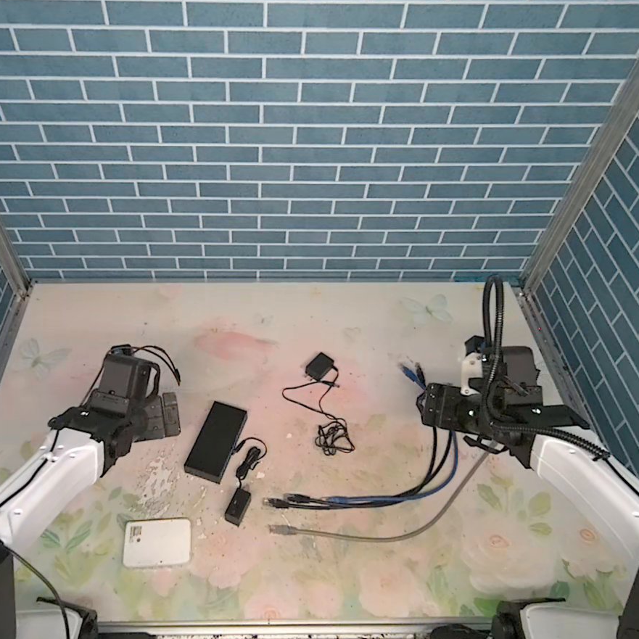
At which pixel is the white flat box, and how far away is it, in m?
(146, 541), 0.844 m
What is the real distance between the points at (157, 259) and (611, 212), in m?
0.929
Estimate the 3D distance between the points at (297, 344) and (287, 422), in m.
0.195
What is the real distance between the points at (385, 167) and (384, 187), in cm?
4.7
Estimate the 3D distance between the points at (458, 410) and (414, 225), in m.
0.508
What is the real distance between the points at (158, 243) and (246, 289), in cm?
22.4
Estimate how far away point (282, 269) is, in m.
1.260
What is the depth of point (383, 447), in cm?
97.7
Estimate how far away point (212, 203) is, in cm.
111.4
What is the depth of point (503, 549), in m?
0.862
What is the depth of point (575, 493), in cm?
54.9
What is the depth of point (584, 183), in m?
1.053
